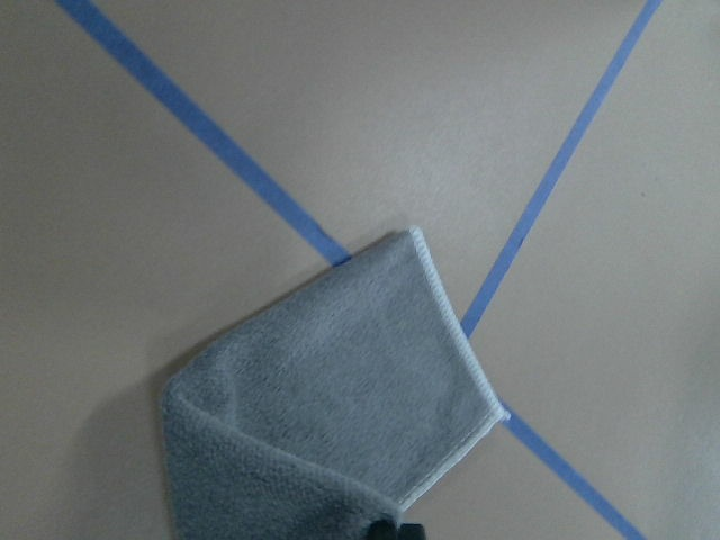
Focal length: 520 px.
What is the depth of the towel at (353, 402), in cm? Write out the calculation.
Real size ≈ 16.1 cm
Edges: (174, 506), (465, 338)
Size in the image = sqrt((465 - 174)^2 + (506 - 338)^2) = 336 px
Distance from the camera = focal length * real size / size in the image = 520 * 16.1 / 336 = 24.9 cm
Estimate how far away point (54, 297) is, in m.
0.194
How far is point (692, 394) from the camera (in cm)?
38.7
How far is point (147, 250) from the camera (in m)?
0.210
